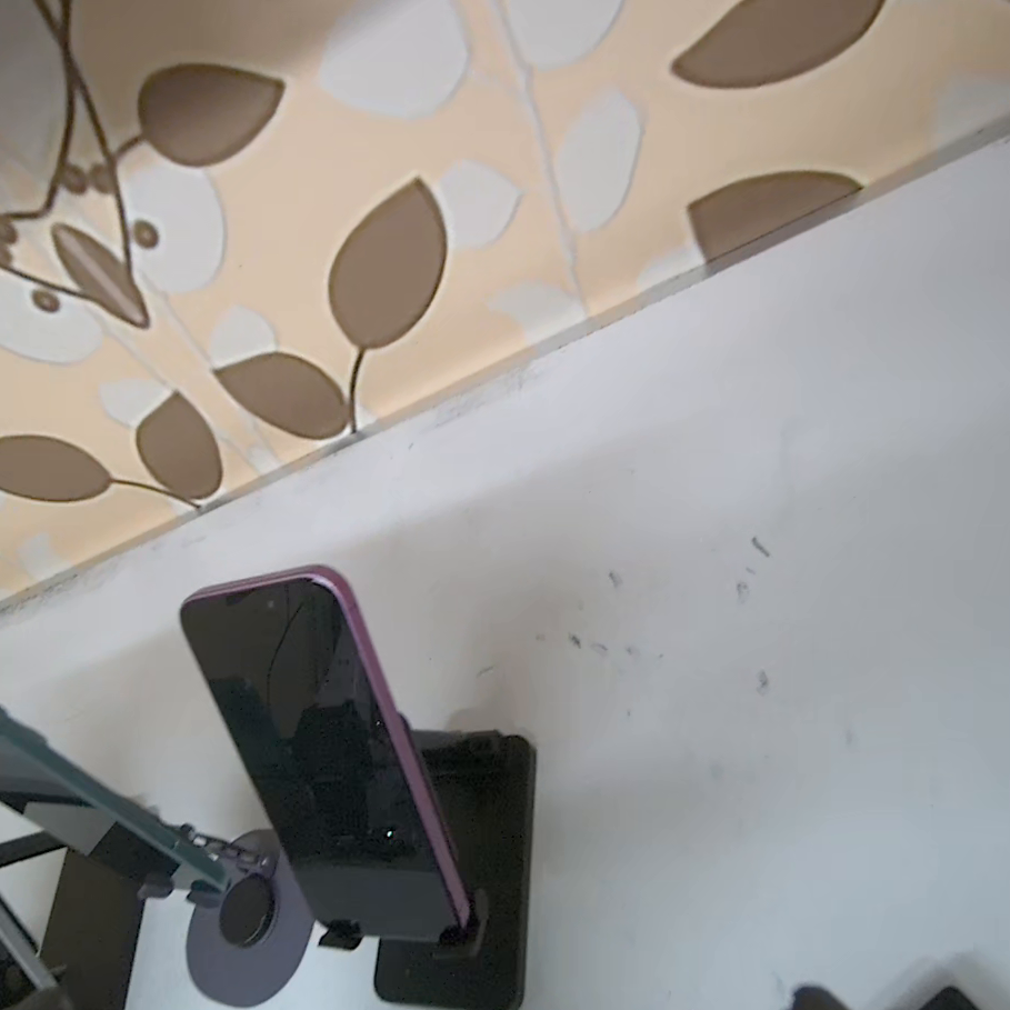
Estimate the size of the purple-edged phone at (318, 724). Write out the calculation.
Actual size ≈ 14.7 cm
Edge pixels: (252, 579), (416, 940)
Size in the image = √((416 − 252)² + (940 − 579)²) = 397 px
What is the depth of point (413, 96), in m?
0.420
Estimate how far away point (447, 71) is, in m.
0.412
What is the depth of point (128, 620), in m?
0.587
